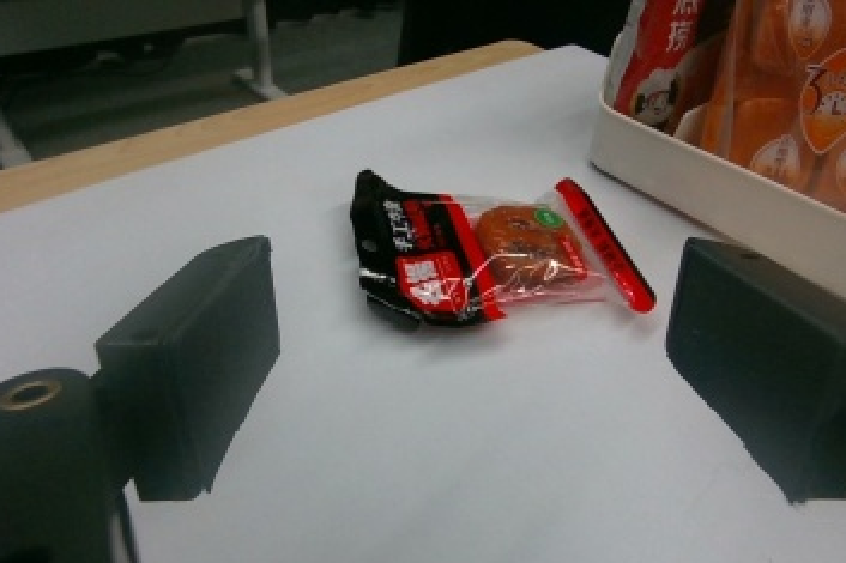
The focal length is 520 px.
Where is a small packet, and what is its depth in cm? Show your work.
Position in the image: (463, 257)
Opposite edges: (358, 247), (621, 247)
Size in the image = 621 − 358 = 263 px
Real size ≈ 14.9 cm
Depth = focal length × real size / size in the image = 520 × 14.9 / 263 = 29.5 cm
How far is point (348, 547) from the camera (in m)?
0.18
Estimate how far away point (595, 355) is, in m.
0.26
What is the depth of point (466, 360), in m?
0.25
